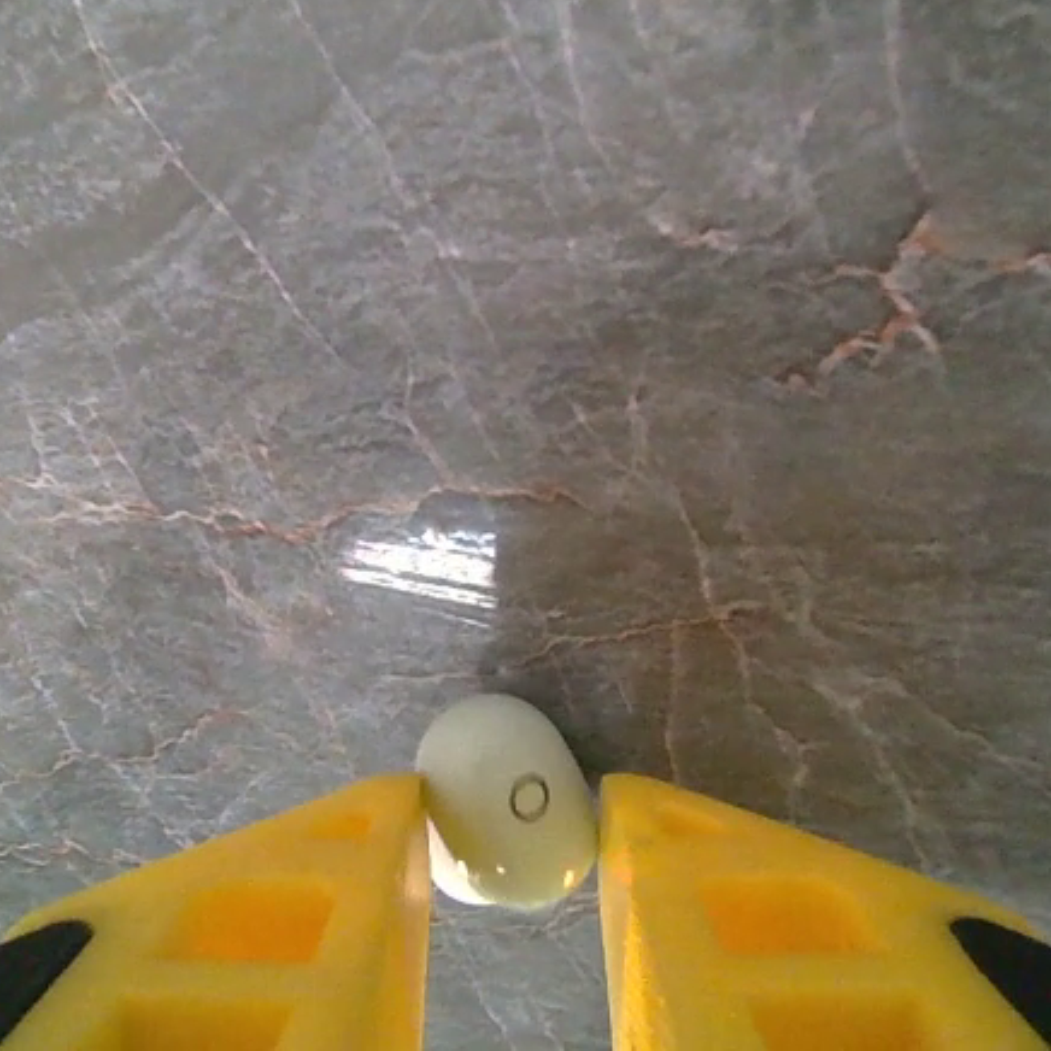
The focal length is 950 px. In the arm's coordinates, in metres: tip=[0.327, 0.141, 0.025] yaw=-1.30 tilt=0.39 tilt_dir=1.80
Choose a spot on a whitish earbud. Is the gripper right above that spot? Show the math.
Whitish earbud: pixel (505, 830)
Going straight down, the gripper lands at: (519, 819)
Error right in the picture: about 0.000 m
Error up in the picture: about 0.002 m
Picture right, in the arm's axes = (cos(yaw), sin(yaw)) = (cos(-1.30), sin(-1.30)) = (0.267, -0.964)
Picture up, in the arm's axes = (-sin(yaw), cos(yaw)) = (0.964, 0.267)
Move = error right * picture right + error up * picture up = 0.000 * (0.267, -0.964) + 0.002 * (0.964, 0.267) = (0.002, 0.001) m
New position = tip + move = (0.327, 0.141) + (0.002, 0.001) = (0.329, 0.142) m
Length of the move = sqrt(0.002^2 + 0.001^2) = 0.002 m
Lined up (within 0.02 m)? 0.002 < 0.02, so yes
